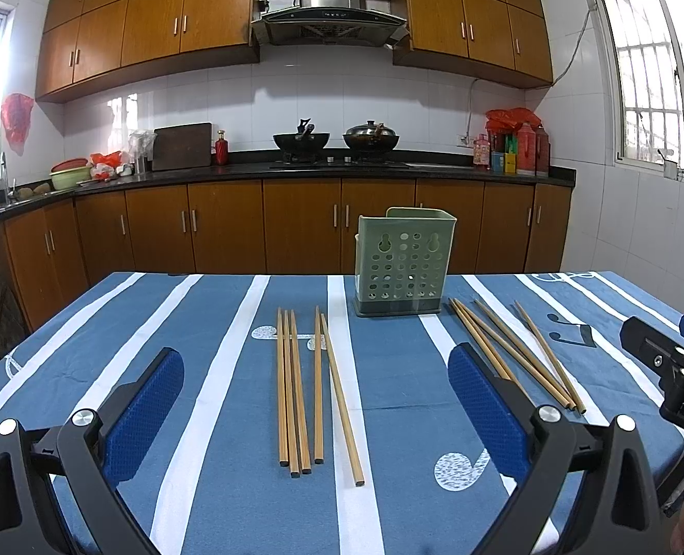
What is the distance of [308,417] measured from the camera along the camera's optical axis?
0.268 metres

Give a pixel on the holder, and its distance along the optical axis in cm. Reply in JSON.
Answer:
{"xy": [403, 262], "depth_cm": 42.0}

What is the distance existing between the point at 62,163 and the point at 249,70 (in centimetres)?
142.0

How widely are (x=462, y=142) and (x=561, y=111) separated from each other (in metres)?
0.801

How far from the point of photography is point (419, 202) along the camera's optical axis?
5.084ft

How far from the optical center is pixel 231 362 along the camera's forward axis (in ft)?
1.097

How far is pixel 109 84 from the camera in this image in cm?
142.5

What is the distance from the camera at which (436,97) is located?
1.865 meters

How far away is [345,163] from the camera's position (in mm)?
1588

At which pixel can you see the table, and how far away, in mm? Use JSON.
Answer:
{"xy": [59, 334], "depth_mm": 318}

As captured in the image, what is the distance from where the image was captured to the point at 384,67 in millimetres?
1758

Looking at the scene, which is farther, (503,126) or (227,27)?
(503,126)

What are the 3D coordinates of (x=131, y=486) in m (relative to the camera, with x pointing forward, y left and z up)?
(0.164, 0.154, -0.164)

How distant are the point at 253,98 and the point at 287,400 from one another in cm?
198.0

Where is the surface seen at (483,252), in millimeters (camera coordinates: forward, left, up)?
(1704, -814, 132)

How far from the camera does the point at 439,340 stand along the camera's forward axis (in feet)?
1.281

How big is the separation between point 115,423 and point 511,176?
6.298 feet

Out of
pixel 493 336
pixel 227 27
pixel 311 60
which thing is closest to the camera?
pixel 493 336

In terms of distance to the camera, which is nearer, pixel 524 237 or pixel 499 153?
pixel 524 237
